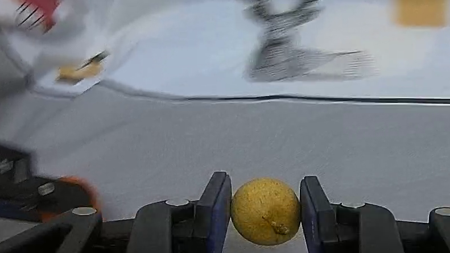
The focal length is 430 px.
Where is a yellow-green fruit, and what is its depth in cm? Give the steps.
Pixel: (265, 205)
Opposite edges: (265, 178), (265, 245)
Span in the image = 245 - 178 = 67 px
Actual span ≈ 2.1 cm
Depth = focal length · actual span / span in the image = 430 · 2.1 / 67 = 13.5 cm
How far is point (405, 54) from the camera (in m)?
0.397
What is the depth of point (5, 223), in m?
0.278
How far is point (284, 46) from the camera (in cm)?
44.1
